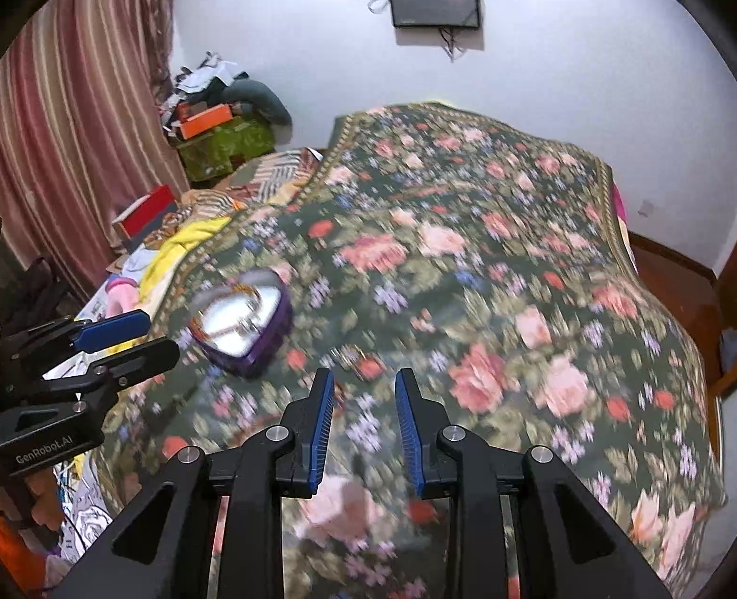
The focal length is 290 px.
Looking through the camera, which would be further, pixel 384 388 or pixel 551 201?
pixel 551 201

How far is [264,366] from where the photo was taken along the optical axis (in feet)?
0.732

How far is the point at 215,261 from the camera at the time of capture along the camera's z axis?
0.317m

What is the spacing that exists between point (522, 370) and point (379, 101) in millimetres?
1470

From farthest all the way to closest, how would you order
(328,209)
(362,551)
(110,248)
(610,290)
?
(110,248)
(328,209)
(610,290)
(362,551)

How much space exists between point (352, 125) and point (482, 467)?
0.713m

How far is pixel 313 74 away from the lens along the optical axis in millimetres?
1189

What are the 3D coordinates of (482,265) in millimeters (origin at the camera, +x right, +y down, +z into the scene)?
(107, -33, 260)

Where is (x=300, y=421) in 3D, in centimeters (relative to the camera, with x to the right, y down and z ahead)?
(-2.1, 3.8, 8.5)

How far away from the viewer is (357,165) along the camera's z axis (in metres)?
0.551

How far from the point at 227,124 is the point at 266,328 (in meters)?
1.484

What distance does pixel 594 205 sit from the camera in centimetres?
49.9

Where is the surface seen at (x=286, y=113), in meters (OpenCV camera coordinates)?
(-0.452, -1.056, 1.376)

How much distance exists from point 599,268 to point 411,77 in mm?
1229

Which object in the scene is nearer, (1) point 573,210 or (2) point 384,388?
(2) point 384,388

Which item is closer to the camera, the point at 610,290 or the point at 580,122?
the point at 610,290

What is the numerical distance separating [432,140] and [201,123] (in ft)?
3.922

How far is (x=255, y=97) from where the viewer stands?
3.894 ft

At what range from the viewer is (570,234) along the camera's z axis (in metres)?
0.460

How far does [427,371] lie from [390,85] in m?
1.434

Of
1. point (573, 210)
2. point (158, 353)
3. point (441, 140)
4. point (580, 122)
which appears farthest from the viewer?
point (580, 122)

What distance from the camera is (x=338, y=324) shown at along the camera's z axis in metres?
0.248

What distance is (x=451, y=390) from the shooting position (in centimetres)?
20.6
